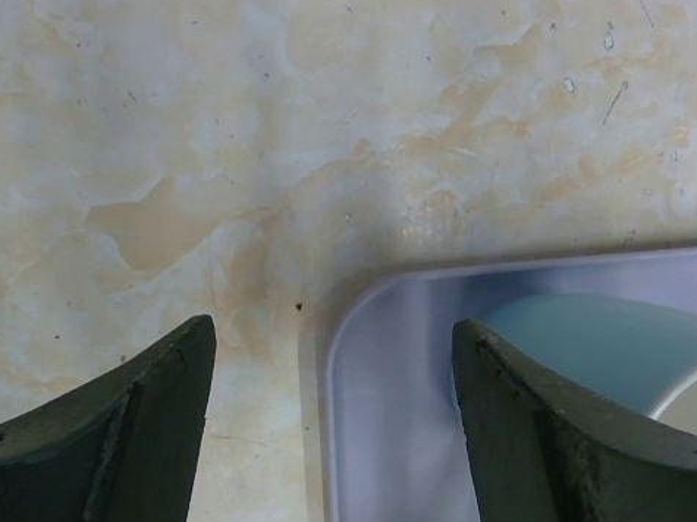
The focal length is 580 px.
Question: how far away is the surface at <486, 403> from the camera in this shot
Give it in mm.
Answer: 120mm.

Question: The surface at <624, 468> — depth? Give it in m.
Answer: 0.064m.

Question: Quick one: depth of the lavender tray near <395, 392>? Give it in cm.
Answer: 22.1cm.

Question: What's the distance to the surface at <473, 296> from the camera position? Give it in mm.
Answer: 223mm.

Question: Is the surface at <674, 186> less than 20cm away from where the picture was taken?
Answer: No.

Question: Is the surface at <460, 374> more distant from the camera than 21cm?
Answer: No.

